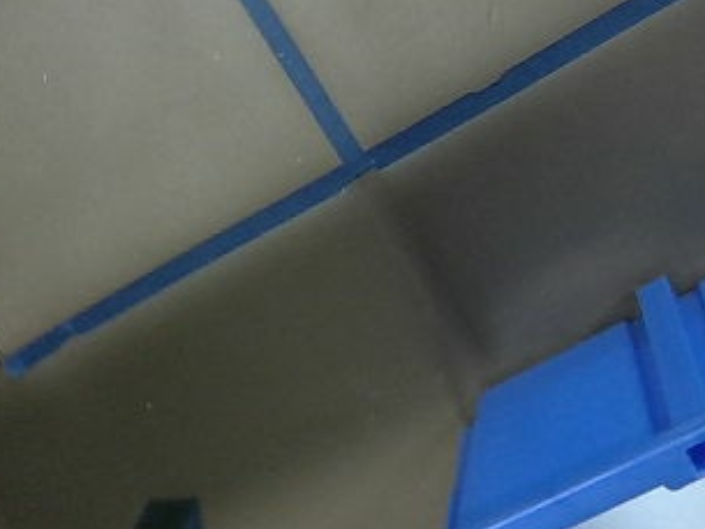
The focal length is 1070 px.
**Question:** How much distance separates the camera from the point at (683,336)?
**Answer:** 373 mm

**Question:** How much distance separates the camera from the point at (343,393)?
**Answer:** 473 mm

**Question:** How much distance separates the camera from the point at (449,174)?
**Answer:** 435 mm

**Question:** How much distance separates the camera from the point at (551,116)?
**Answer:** 420 mm

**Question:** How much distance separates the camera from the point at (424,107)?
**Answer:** 429 mm

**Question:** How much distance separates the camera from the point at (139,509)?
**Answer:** 508 mm

